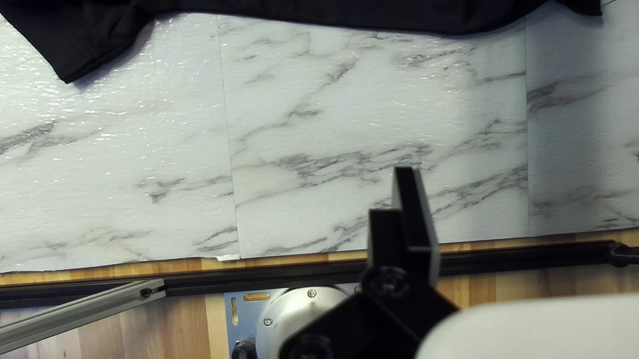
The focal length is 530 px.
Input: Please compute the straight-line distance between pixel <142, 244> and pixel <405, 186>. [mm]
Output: Close to 487 millimeters.
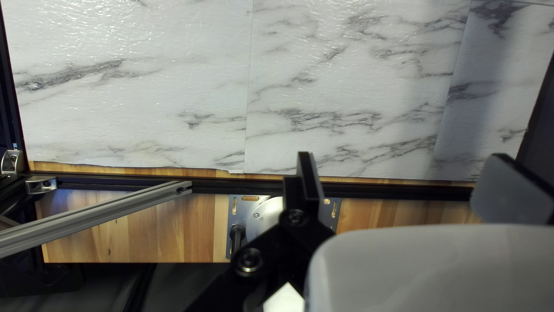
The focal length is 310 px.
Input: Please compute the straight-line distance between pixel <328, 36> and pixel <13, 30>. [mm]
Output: Close to 410 millimeters.
